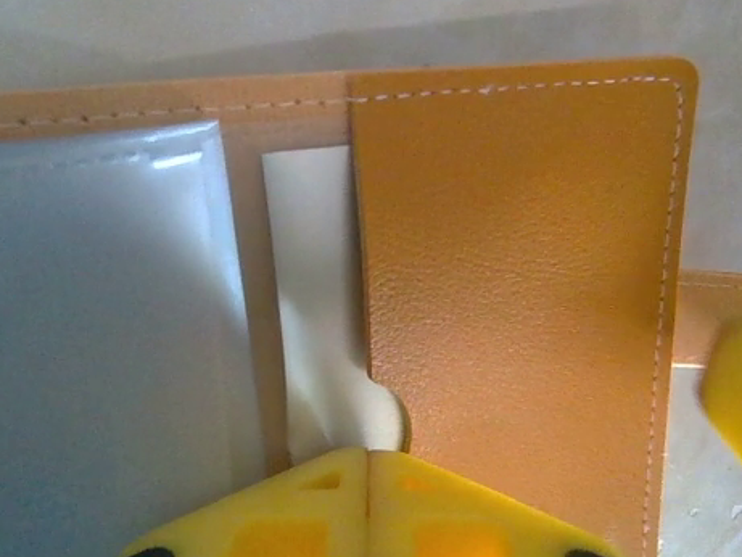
Please report the distance between the lens and the pale card @ [314, 263].
Answer: The distance from the camera to the pale card @ [314, 263] comes out to 8.6 centimeters.
Which way, up or down in the wrist camera picture, should the jaws move so they point straight at the pale card @ [314, 263]?
Answer: Pointing the TCP at the pale card @ [314, 263] means moving it in the image up.
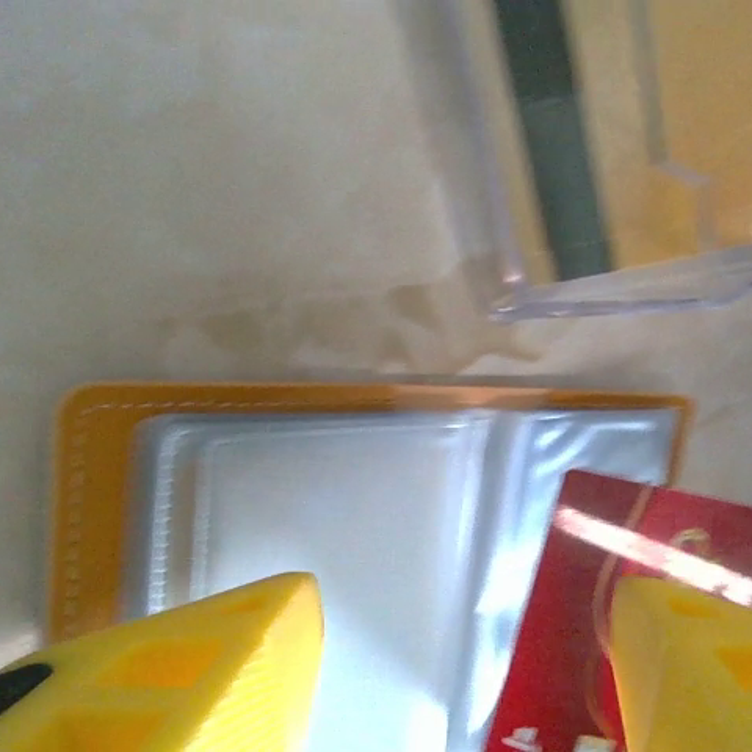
Please report the distance between the lens and the red credit card @ [564, 627].
Answer: The distance from the camera to the red credit card @ [564, 627] comes out to 14.7 centimeters.
Which way, up or down in the wrist camera picture, should the jaws move so they point straight at the red credit card @ [564, 627]?
Answer: Pointing the TCP at the red credit card @ [564, 627] means moving it in the image down.
